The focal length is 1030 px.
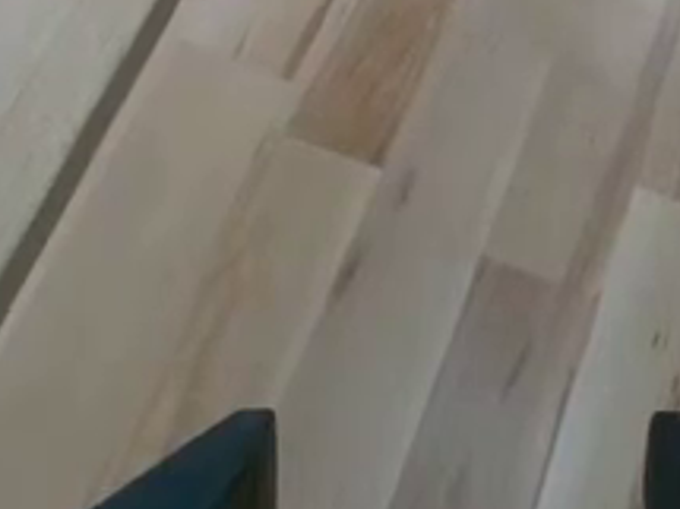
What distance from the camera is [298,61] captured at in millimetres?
391

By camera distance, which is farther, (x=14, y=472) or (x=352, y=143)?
(x=352, y=143)

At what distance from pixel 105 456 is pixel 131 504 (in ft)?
0.818

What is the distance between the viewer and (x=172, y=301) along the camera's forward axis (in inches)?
13.58

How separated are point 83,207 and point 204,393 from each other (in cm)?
8.1

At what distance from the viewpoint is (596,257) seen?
361 mm

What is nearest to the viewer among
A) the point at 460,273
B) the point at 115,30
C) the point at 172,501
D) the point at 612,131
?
the point at 172,501

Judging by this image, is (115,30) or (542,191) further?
(542,191)

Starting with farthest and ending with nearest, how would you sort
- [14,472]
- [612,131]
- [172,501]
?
[612,131]
[14,472]
[172,501]

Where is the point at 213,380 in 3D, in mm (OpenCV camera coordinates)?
(-40, 41, 333)

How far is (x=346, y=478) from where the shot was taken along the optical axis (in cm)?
32.2

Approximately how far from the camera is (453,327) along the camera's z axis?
347mm

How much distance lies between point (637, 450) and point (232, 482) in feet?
0.890

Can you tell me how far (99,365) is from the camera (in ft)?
1.095

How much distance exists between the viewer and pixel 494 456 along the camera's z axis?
32.7 centimetres

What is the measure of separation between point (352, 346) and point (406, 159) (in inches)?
2.98

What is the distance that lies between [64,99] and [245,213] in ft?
0.519

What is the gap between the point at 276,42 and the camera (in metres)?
0.394

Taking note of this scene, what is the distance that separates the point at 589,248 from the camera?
0.363 m

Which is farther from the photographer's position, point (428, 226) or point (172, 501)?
point (428, 226)

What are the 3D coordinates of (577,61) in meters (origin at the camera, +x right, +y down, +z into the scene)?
(0.093, -0.075, 0.399)

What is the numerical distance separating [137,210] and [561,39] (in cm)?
17.8

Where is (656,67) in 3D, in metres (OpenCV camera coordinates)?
(0.125, -0.074, 0.401)
